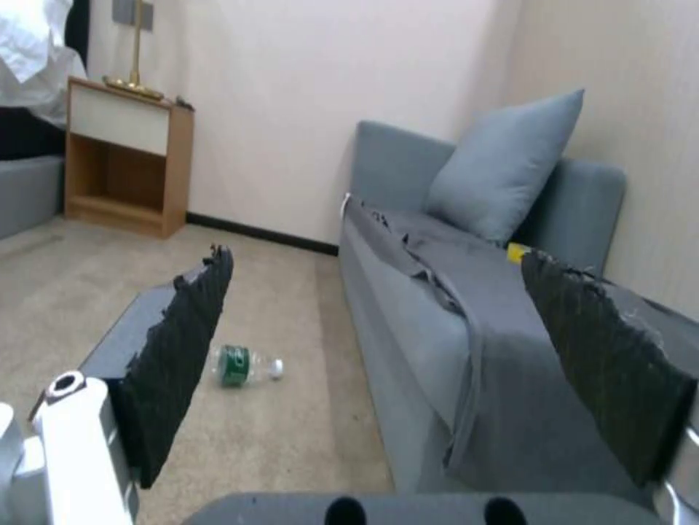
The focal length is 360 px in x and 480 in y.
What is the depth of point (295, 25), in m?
1.77
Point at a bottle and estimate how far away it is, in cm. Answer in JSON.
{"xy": [239, 367], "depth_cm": 79.2}
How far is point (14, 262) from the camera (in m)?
1.06
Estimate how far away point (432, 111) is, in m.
1.92
